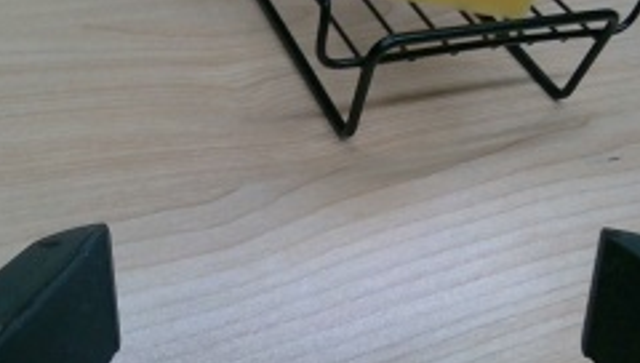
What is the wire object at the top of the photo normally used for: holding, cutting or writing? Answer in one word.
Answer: Holding
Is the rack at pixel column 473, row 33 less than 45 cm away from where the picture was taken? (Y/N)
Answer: Y
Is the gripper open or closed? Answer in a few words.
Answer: It is open
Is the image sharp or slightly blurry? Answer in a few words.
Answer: Slightly blurry
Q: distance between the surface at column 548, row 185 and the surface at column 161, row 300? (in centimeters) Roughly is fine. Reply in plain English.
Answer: The straight-line distance between the surface at column 548, row 185 and the surface at column 161, row 300 is 15 cm.
